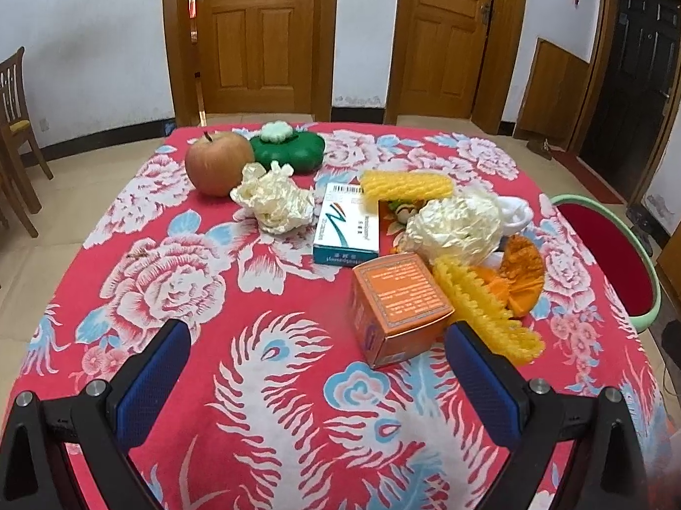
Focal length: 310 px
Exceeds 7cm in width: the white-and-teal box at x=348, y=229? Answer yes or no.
No.
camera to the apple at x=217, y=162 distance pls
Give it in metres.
0.263m.
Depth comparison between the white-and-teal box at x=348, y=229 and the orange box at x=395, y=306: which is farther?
The white-and-teal box.
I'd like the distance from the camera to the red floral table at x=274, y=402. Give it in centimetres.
15.2cm.
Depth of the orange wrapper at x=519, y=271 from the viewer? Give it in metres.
0.176m.
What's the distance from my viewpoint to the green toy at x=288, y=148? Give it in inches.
13.1in.
